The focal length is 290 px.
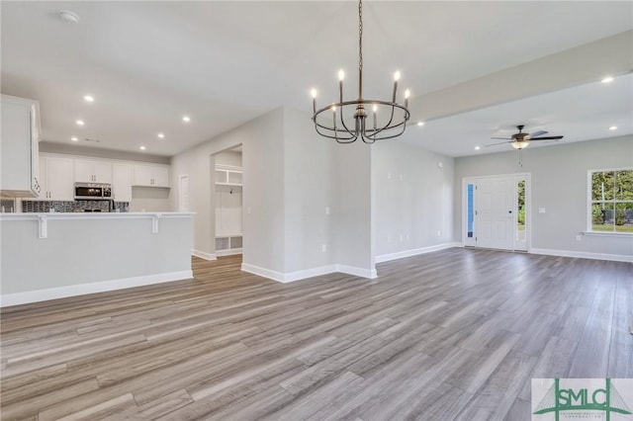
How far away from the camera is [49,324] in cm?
287

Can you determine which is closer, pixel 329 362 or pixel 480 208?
pixel 329 362

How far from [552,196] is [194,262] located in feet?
28.8

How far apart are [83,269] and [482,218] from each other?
924 centimetres

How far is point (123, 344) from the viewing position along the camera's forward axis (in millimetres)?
2449

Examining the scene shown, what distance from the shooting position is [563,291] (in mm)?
4020

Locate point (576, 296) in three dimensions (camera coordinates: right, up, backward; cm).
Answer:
(342, -114, -376)

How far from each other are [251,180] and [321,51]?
2753 millimetres

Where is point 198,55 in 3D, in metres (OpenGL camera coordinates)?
(-1.29, 1.69, -3.12)

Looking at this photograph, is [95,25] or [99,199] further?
[99,199]

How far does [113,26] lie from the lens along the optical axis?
2600 millimetres

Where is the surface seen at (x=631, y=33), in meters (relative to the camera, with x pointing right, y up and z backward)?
(2.96, 1.67, -2.68)

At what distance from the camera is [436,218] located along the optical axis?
8023 mm

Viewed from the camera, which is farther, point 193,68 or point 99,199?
point 99,199

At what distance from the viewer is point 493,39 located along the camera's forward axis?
9.18 ft

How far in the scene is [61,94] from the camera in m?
4.10

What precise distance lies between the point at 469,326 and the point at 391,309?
802mm

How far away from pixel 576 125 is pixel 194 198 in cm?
832

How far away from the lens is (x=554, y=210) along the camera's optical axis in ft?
23.2

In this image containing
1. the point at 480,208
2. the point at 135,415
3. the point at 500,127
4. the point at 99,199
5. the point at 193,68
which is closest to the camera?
the point at 135,415

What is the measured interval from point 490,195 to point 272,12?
7.96 metres

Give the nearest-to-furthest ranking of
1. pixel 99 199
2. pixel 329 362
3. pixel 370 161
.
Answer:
pixel 329 362 < pixel 370 161 < pixel 99 199

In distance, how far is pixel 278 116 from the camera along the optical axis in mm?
4637
